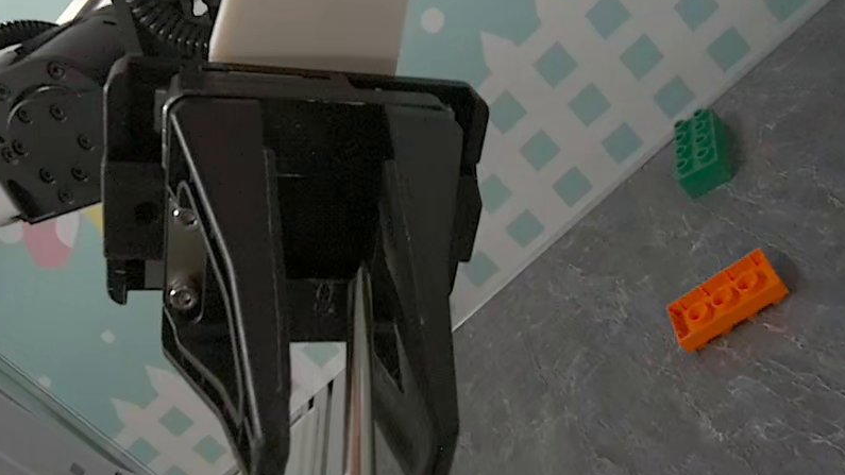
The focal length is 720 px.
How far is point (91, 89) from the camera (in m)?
0.254
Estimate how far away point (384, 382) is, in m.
0.163
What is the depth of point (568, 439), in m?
0.452
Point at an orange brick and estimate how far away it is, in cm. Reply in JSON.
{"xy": [745, 288], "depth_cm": 41.1}
